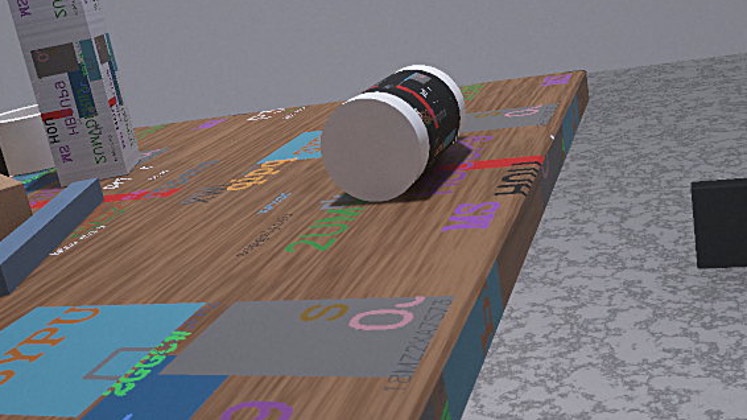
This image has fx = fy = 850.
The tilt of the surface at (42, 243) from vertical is 0 deg.
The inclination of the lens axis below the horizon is 17 deg.
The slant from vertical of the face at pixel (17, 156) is 0 deg.
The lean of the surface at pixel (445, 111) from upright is 11 deg.
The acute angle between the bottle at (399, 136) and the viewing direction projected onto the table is 24 deg.
